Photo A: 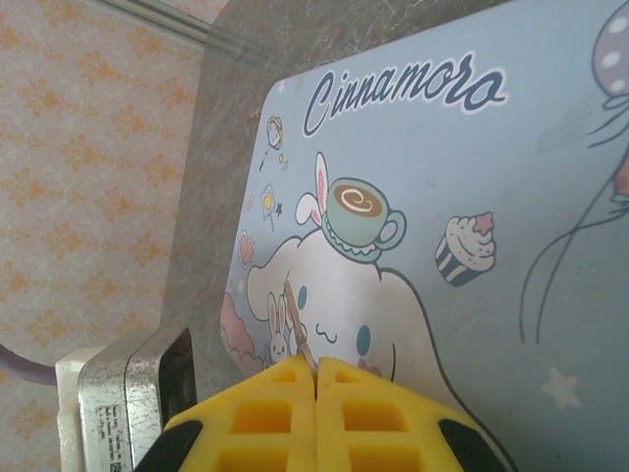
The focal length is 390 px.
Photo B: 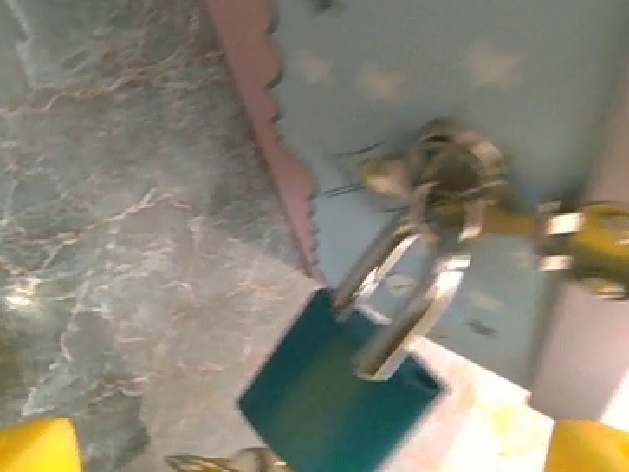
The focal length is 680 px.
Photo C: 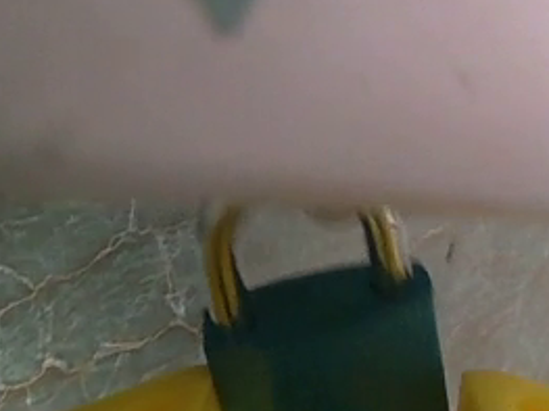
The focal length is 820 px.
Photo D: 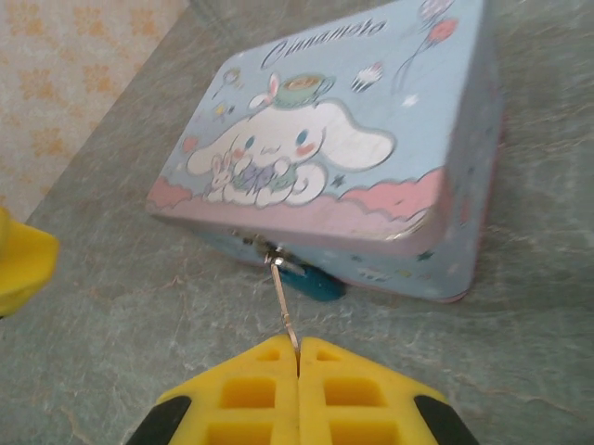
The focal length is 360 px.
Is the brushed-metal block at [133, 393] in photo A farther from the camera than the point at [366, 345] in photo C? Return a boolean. True
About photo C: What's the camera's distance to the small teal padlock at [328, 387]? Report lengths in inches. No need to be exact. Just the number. 3
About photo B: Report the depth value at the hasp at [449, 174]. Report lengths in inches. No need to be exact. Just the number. 4
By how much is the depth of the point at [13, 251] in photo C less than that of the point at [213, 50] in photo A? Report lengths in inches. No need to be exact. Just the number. 19
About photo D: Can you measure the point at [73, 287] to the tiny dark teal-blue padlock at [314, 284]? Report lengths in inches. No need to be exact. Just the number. 12
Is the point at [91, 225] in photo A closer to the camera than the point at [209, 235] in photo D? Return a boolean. False
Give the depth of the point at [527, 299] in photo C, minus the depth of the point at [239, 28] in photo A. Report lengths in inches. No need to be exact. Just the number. -8
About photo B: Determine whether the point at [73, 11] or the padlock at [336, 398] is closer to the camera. point at [73, 11]
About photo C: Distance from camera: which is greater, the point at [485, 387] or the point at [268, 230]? point at [268, 230]
